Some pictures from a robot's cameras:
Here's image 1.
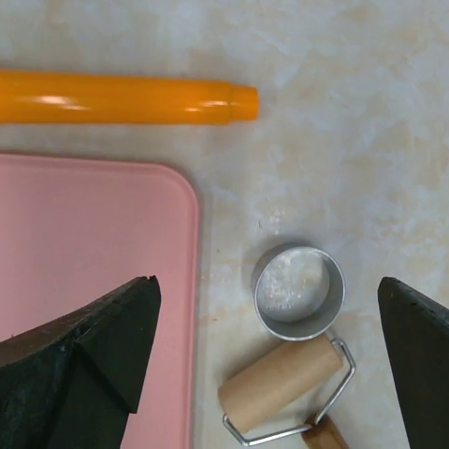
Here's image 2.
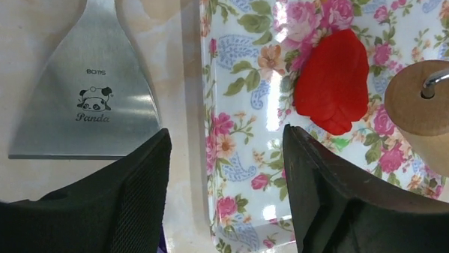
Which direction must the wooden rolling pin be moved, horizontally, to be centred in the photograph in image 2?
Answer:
left
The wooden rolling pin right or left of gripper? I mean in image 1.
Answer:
right
